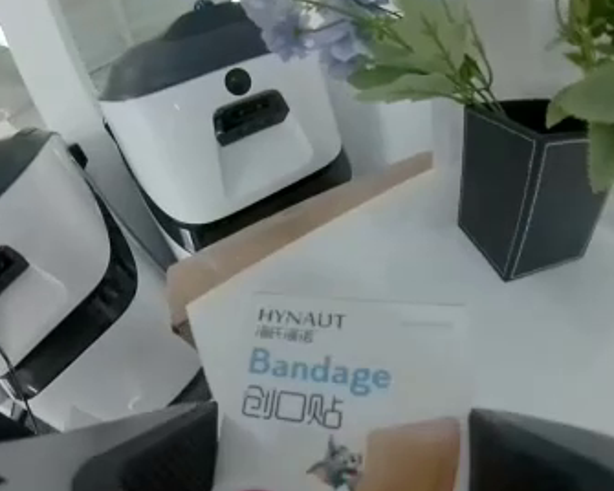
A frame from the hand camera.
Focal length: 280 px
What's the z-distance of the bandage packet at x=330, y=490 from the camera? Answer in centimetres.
It's roughly 6.4 centimetres from the lens.
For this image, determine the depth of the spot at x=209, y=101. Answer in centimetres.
Maybe 52.0 centimetres.
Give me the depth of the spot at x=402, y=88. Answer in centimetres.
About 17.3 centimetres from the camera.
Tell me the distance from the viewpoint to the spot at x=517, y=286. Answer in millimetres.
179 millimetres or so.
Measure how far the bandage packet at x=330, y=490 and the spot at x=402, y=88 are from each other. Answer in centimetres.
It comes to 22.0 centimetres.
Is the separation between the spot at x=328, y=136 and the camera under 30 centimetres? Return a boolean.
False
